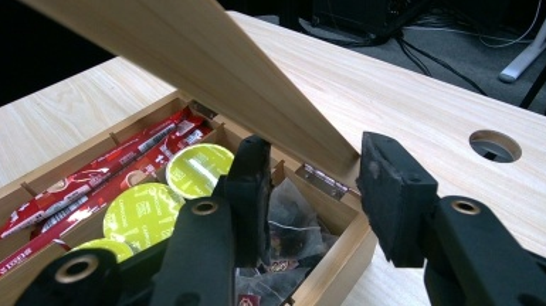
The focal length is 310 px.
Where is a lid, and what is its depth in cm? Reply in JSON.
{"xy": [162, 26], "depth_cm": 4.8}
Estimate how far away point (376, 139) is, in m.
0.095
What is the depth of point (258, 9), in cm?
171.2
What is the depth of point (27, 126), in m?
0.404
